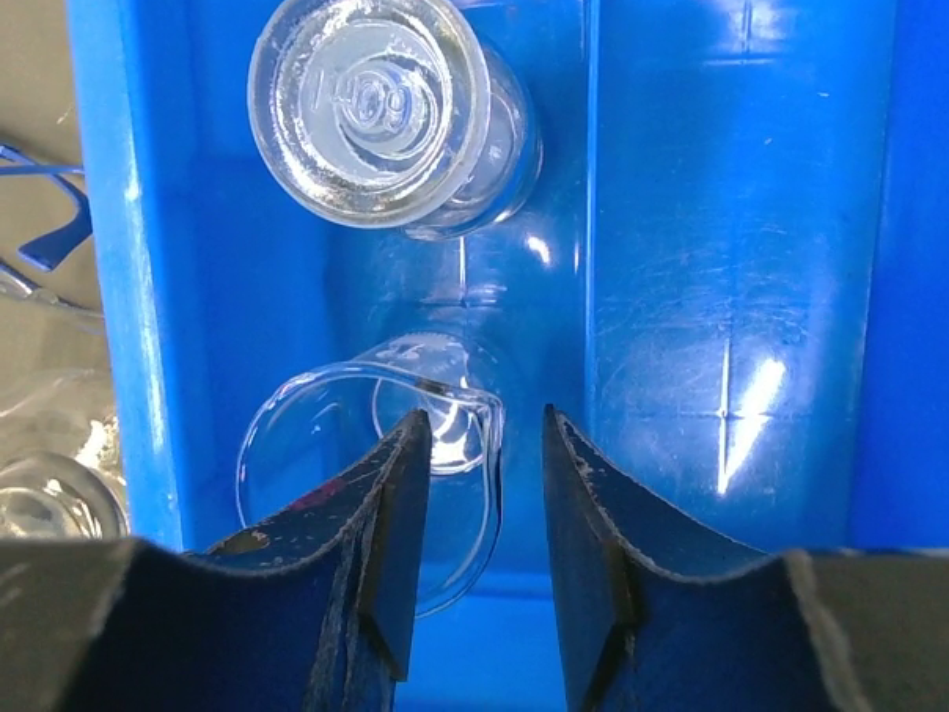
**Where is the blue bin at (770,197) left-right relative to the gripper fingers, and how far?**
Right by 81 millimeters

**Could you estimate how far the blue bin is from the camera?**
176 millimeters

